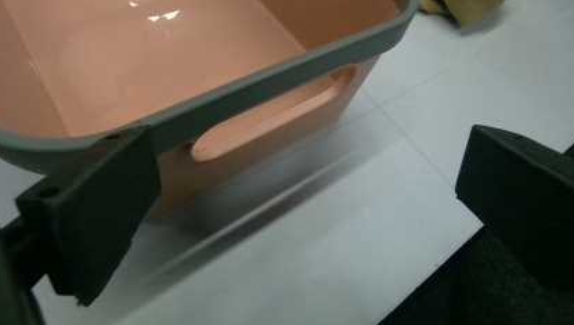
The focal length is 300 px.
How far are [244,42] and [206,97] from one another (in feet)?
0.511

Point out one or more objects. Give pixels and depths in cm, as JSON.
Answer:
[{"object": "bin", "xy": [273, 80], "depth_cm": 10.9}, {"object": "pink tub", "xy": [168, 60], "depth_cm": 21.7}]

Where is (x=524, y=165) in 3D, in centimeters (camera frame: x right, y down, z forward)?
(5.5, 0.1, 6.8)

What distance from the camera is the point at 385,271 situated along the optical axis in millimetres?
169

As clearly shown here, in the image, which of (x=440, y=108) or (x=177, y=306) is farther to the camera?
(x=440, y=108)

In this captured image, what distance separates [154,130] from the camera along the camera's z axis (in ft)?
0.263

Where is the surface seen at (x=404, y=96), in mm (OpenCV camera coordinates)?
(93, -53, 238)

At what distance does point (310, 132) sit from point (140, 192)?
0.423 feet

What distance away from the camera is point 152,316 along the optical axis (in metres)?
0.143

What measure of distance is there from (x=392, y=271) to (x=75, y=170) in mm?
162

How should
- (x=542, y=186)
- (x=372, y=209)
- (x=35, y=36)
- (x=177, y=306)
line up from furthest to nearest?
(x=35, y=36) → (x=372, y=209) → (x=177, y=306) → (x=542, y=186)

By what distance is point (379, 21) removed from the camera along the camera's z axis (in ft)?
0.568

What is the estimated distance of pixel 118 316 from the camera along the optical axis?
0.464 feet

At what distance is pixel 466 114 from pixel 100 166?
10.15 inches

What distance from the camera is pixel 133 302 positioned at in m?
0.145

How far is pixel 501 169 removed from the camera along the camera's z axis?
7.4cm

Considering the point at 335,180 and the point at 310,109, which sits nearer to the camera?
the point at 310,109

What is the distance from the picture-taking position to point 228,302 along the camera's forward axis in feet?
0.493
